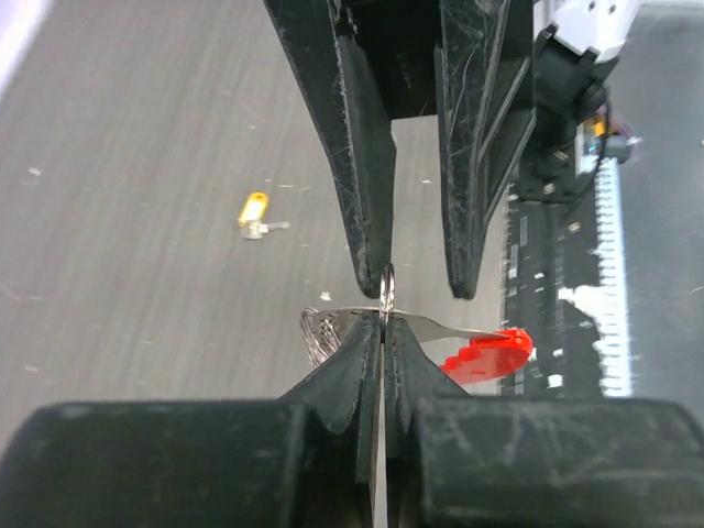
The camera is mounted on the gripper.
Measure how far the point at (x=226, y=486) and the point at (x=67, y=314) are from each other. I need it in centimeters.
60.5 centimeters
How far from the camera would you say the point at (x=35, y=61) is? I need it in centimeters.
72.3 centimeters
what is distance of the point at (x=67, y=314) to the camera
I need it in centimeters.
55.1 centimeters
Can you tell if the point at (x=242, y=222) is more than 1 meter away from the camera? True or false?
False
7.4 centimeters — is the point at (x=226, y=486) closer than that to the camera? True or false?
True
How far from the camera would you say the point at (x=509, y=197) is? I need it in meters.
0.550 meters
